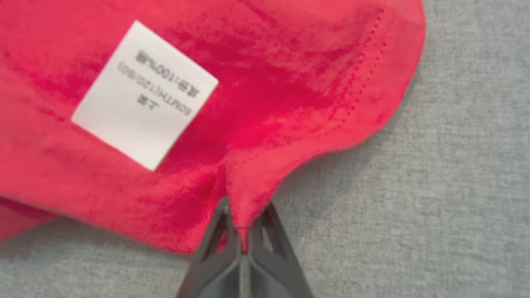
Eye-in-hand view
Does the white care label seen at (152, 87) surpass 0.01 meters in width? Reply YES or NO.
YES
